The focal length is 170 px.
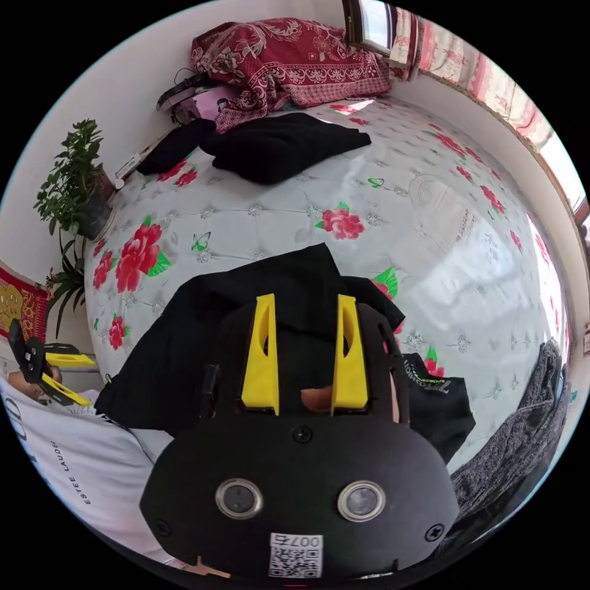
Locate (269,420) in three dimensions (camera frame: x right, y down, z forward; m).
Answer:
(-0.009, 0.039, 0.048)

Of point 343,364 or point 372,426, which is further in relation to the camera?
point 343,364

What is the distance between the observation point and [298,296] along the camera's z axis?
0.25 m

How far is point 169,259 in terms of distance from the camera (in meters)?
0.30

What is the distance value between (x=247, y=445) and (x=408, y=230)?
1.262 ft

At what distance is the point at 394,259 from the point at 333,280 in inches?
5.02

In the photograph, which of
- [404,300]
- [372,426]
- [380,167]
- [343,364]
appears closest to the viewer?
[372,426]

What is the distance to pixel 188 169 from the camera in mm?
387

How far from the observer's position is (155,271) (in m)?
0.29

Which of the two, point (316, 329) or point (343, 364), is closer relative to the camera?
point (343, 364)

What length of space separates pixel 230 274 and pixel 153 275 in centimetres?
20.7

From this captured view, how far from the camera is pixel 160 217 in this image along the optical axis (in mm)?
339

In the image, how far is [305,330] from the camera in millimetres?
233

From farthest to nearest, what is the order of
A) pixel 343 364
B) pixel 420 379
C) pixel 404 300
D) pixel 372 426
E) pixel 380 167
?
pixel 380 167, pixel 404 300, pixel 420 379, pixel 343 364, pixel 372 426

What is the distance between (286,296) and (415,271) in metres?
0.23

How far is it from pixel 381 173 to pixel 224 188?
386mm

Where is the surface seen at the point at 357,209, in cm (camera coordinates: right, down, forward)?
(12.0, -17.9, 30.0)

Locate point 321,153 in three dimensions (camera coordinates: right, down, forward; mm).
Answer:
(58, -341, 310)

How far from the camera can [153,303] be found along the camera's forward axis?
273mm

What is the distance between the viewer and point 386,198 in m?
0.31

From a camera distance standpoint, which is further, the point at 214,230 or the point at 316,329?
the point at 214,230

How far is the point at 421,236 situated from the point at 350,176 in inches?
8.31

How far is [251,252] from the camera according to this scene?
0.28 m
